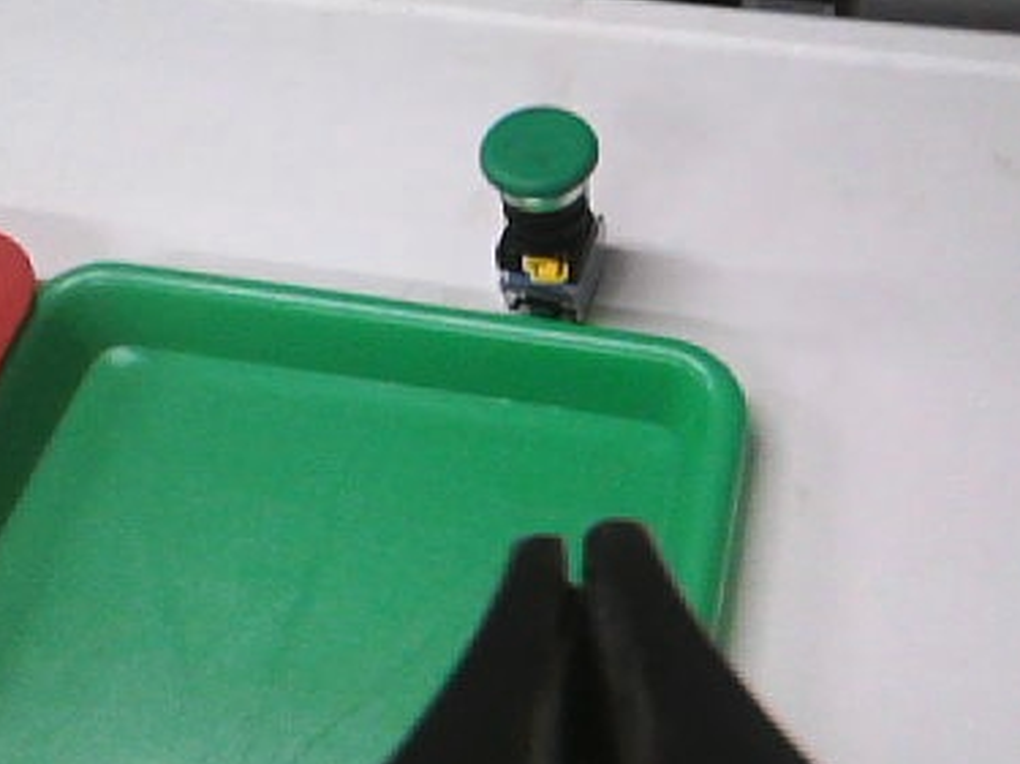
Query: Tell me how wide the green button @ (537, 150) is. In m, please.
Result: 0.036
